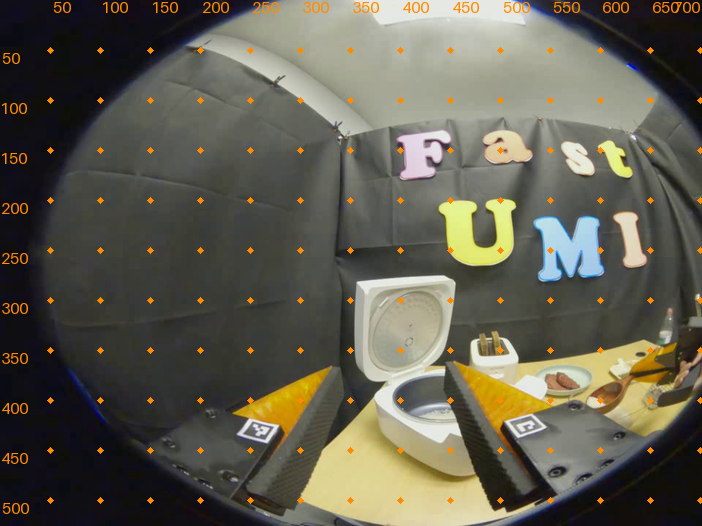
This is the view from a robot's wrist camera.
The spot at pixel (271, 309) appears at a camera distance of 86.2 cm.
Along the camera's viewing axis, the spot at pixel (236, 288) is 74.5 cm out.
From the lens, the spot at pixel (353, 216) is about 125.3 cm away.
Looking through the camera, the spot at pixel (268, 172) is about 88.5 cm away.
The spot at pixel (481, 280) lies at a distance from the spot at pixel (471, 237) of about 23.0 cm.
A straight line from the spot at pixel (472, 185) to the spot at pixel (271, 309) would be 110.1 cm long.
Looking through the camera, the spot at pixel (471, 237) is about 93.6 cm away.
